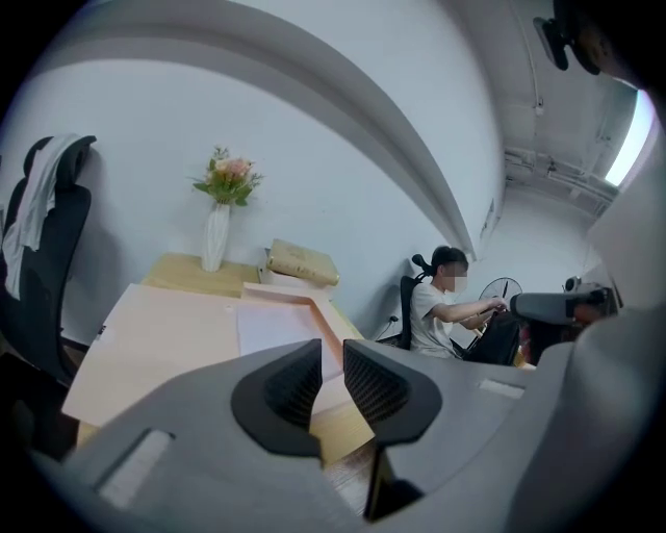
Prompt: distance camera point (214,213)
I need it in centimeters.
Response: Depth: 36.7 cm.

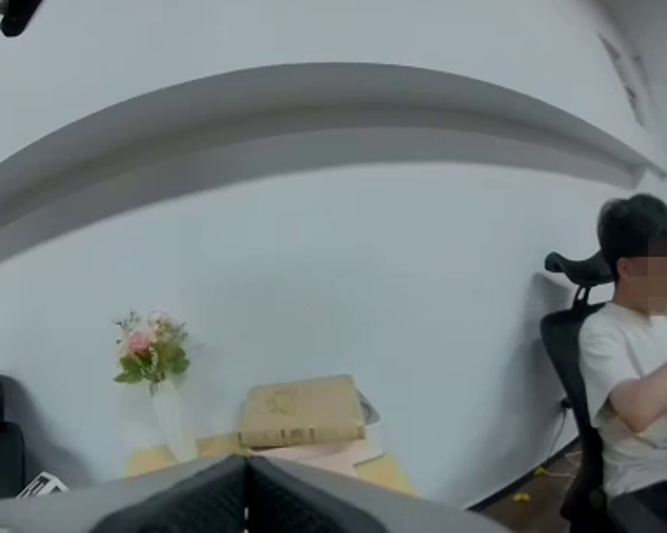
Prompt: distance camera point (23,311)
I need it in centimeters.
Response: Depth: 36.0 cm.

